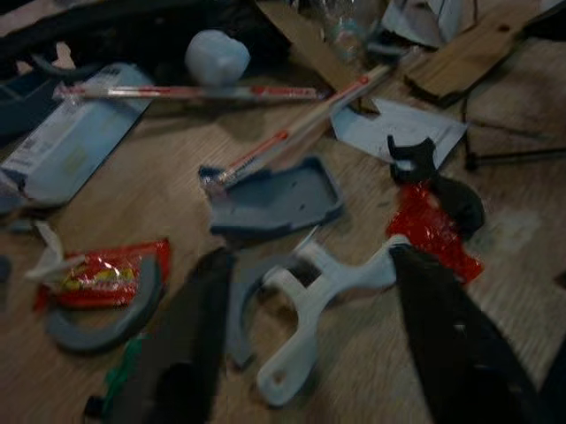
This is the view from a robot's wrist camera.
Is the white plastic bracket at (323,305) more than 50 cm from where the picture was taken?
no
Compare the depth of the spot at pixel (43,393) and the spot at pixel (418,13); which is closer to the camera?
The spot at pixel (43,393) sits closer.
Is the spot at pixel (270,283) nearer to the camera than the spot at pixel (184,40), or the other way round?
That would be the spot at pixel (270,283).
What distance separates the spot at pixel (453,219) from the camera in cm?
The camera is 20.8 cm from the spot at pixel (453,219).
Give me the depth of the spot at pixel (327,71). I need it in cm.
It's roughly 28.6 cm from the lens.
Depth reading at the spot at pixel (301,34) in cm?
Estimated at 29.3 cm.
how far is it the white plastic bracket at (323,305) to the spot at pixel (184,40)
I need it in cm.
About 24.1 cm, straight-line.
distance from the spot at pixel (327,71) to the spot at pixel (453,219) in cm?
I'd say 15.4 cm.
